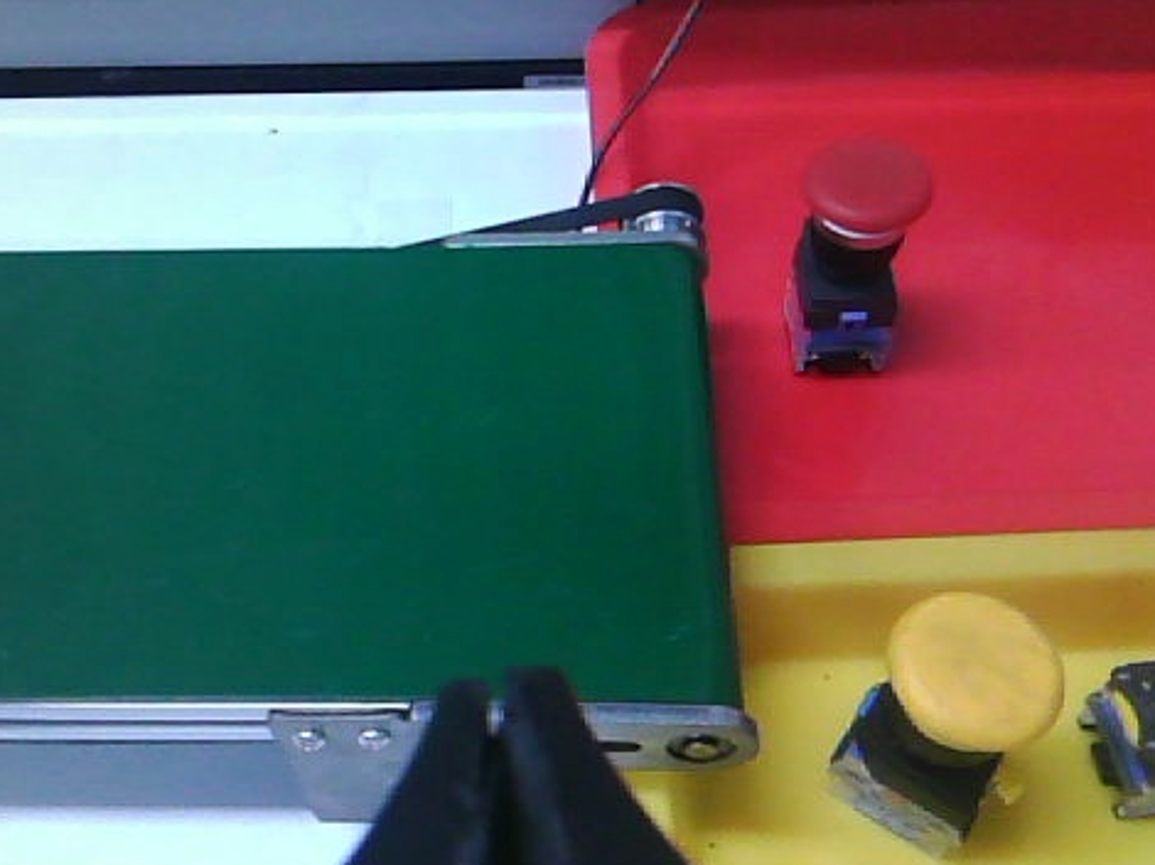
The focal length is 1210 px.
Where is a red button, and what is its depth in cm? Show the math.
Pixel: (868, 185)
Edge pixels: (804, 179), (930, 196)
Size in the image = √((930 - 804)² + (196 - 179)²) = 127 px
Physical size ≈ 3.6 cm
Distance from the camera = focal length × physical size / size in the image = 1210 × 3.6 / 127 = 34.3 cm
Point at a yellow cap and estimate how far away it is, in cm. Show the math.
Pixel: (976, 672)
Edge pixels: (890, 672), (1062, 672)
Size in the image = 1062 - 890 = 172 px
Physical size ≈ 3.6 cm
Distance from the camera = focal length × physical size / size in the image = 1210 × 3.6 / 172 = 25.3 cm
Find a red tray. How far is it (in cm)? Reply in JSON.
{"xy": [1084, 377], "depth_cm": 40.5}
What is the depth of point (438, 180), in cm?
48.8
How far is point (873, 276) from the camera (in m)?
0.379
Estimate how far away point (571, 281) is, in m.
0.355
